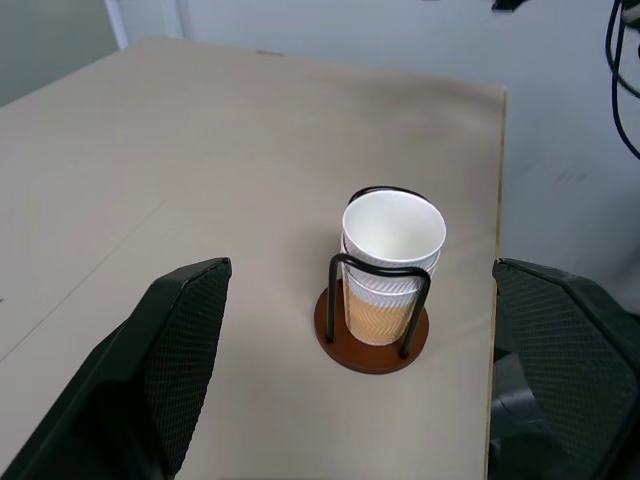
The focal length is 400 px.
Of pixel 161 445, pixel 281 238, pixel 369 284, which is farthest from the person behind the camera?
pixel 281 238

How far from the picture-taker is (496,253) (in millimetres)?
422

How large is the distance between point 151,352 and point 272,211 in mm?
413

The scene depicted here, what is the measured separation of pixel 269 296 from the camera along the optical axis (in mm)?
385

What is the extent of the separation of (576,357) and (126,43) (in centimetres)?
122.9

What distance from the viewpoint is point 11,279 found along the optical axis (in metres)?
0.404

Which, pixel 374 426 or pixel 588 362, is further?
pixel 374 426

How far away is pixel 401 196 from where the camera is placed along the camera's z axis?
0.976 ft

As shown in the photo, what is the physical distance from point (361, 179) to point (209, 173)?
0.200m

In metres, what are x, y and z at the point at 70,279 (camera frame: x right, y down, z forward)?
(-0.258, 0.039, 0.404)

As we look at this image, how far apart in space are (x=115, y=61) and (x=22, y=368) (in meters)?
0.694

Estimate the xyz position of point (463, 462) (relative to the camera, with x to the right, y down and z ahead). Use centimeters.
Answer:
(10.6, 16.3, 28.8)

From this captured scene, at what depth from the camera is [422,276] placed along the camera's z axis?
258 millimetres

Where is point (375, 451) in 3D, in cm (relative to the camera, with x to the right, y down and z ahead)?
(4.1, 15.7, 29.2)

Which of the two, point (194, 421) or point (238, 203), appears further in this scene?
point (238, 203)

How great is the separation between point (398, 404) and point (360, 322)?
74mm

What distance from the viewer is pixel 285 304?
37.9cm

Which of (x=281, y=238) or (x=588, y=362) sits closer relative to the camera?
(x=588, y=362)

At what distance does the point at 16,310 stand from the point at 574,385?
46.0 cm

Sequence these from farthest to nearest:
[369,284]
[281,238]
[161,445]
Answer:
1. [281,238]
2. [369,284]
3. [161,445]

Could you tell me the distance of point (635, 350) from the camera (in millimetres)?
60

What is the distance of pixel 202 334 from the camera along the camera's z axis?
8.2cm

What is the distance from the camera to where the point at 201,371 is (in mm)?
81
